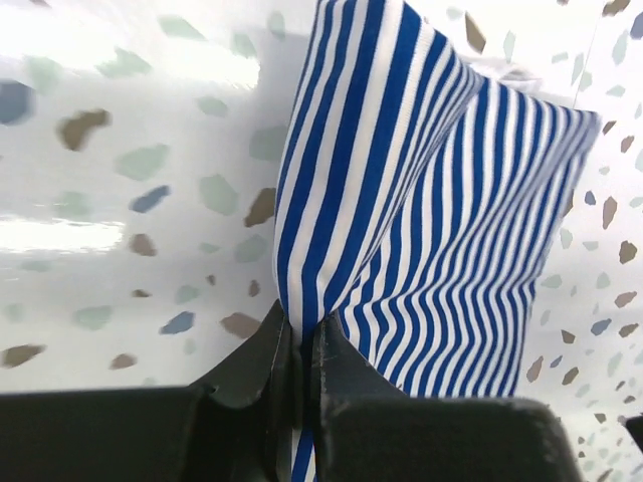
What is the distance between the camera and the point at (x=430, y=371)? roughly 0.230 m
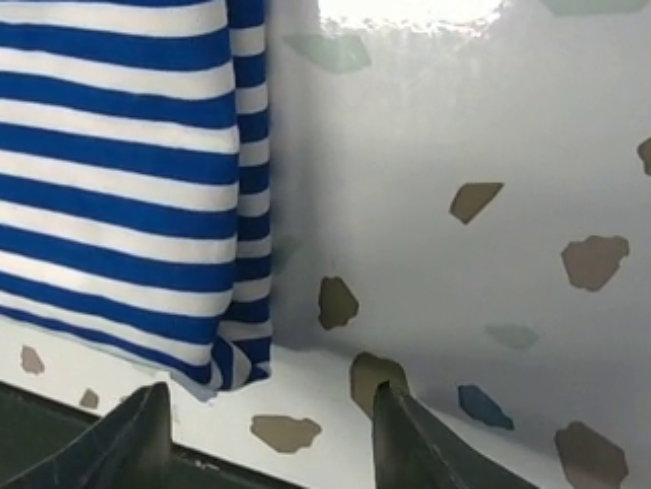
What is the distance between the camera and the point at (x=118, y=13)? roughly 0.123 m
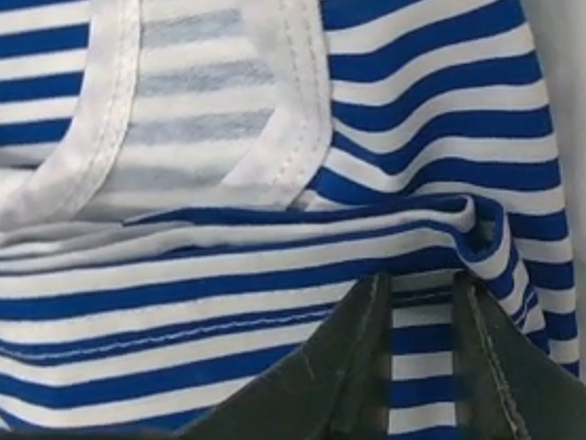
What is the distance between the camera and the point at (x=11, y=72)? roughly 0.183 m
